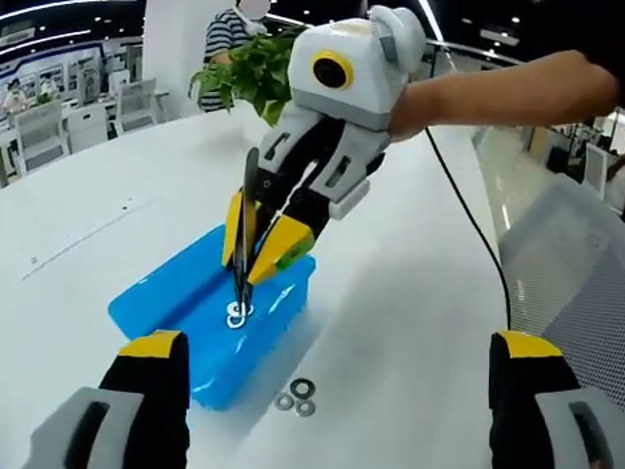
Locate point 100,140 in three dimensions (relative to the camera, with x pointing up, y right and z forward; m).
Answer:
(0.783, -1.953, 1.911)

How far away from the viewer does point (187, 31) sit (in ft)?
7.534

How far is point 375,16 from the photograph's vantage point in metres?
0.146

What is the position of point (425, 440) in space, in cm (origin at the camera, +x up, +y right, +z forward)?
(-16.3, 8.2, 16.2)

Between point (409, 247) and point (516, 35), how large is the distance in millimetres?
5699

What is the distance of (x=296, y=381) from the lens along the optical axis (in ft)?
0.693

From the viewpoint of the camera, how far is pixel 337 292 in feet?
1.004

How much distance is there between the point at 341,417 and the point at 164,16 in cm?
380.0

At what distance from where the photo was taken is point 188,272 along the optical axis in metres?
0.271

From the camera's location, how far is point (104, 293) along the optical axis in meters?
0.261

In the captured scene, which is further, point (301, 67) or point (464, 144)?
point (464, 144)

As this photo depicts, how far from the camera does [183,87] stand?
2.569 meters

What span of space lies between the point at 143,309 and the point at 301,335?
0.501 feet

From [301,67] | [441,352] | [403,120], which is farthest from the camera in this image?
[441,352]

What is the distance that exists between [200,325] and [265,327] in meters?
0.080

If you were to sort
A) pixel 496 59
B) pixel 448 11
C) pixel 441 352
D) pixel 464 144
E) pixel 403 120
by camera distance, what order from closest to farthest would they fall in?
pixel 403 120
pixel 441 352
pixel 464 144
pixel 448 11
pixel 496 59

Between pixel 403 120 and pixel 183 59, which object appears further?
pixel 183 59

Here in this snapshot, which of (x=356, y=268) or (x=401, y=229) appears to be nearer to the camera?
(x=356, y=268)

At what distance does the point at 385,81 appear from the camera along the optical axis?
14.4cm

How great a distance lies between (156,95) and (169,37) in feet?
2.555

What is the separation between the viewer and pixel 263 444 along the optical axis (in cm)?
16.3

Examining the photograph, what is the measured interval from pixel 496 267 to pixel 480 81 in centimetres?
26.6

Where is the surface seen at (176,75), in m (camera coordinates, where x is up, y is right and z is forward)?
(1.722, -1.572, 2.512)
